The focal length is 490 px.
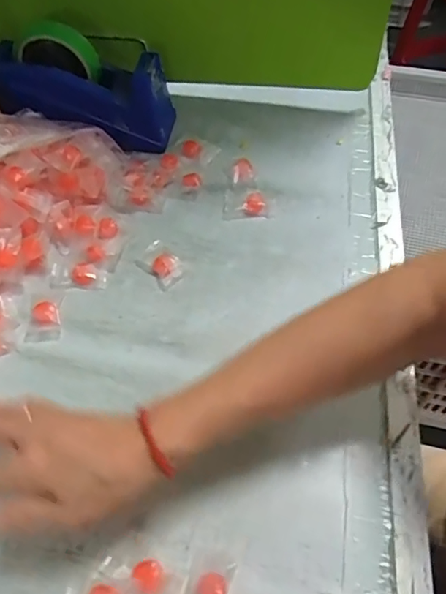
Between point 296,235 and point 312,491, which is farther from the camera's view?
point 296,235

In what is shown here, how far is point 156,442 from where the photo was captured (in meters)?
0.315

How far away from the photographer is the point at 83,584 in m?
0.357

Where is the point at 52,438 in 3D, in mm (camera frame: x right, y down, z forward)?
(-113, 94, 328)

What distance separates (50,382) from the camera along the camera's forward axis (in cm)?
44.3

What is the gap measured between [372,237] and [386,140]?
0.528ft

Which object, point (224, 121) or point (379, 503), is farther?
point (224, 121)

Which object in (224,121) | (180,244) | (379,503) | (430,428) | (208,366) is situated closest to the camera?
(379,503)

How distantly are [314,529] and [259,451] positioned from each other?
0.066m

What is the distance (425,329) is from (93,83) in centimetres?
43.8

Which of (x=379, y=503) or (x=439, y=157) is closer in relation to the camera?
(x=379, y=503)

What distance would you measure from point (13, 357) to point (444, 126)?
96.1 cm

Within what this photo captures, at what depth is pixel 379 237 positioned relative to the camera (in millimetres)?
515

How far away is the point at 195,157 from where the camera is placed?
582 millimetres

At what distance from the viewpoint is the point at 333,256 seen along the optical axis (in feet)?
1.646

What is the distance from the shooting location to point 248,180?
1.830ft

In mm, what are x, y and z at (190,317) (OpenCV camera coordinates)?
(-31, 19, 467)

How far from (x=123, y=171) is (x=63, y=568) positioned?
39.2cm

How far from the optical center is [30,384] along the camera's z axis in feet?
1.450

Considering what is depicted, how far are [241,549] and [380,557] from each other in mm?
99

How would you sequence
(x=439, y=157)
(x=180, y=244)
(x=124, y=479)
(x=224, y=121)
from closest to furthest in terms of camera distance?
(x=124, y=479), (x=180, y=244), (x=224, y=121), (x=439, y=157)

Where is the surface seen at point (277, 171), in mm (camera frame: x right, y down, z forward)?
(62, -143, 561)

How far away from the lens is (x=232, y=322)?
464 millimetres
